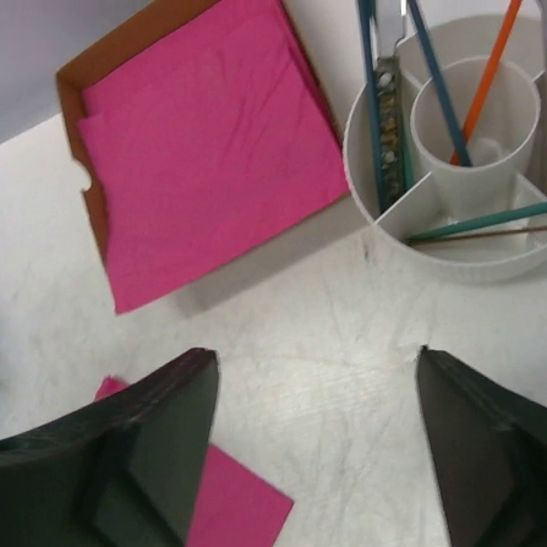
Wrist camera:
The white cup near column 476, row 190 sits 16 centimetres from the gripper's fingertips.
In the gripper's forward direction, the gap from the tips to the cardboard tray near column 162, row 17 measures 37 centimetres.
The left/right displacement of the cardboard tray near column 162, row 17 relative to the tool tip is 13 centimetres left.
